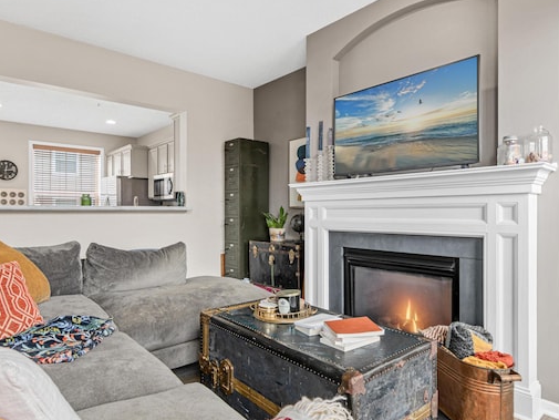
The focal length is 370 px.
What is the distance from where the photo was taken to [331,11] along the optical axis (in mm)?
3083

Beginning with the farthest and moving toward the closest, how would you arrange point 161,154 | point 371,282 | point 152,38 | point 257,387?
1. point 161,154
2. point 152,38
3. point 371,282
4. point 257,387

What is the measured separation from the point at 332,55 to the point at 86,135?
18.2 feet

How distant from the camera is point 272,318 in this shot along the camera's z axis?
175 centimetres

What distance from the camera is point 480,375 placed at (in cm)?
183

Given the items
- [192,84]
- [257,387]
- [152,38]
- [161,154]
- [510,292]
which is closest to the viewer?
[257,387]

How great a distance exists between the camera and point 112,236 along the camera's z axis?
12.4ft

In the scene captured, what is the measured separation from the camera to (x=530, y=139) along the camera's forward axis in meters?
2.12

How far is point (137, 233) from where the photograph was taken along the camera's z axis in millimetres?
3955

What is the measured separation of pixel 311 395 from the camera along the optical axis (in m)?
1.33

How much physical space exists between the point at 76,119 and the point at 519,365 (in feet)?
21.5

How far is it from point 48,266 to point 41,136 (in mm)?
4981

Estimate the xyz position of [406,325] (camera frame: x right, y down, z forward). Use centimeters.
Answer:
(92, 83, 269)

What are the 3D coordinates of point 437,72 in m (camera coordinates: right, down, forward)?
(1.04, -0.90, 2.47)

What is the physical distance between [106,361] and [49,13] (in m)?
2.99

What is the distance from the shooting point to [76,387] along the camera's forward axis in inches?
49.9

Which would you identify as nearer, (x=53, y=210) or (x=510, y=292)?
(x=510, y=292)

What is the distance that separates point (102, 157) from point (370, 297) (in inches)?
249

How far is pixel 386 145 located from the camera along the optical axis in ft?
9.06

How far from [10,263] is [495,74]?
3135 millimetres

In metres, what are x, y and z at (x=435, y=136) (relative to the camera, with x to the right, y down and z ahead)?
(1.03, -0.49, 2.48)

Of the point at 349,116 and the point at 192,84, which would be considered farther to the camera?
the point at 192,84

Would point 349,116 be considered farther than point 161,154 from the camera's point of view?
No
